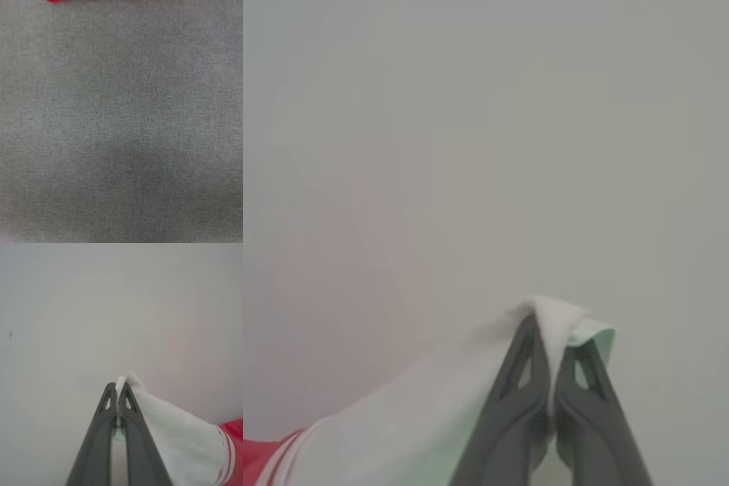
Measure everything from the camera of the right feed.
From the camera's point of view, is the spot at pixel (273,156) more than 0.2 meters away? Yes.
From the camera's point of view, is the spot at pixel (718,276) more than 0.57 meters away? No.
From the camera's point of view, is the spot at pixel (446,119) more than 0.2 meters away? Yes.
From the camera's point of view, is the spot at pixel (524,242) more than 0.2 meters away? Yes.
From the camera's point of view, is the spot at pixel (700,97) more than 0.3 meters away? No.
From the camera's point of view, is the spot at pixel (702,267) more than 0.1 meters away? Yes.
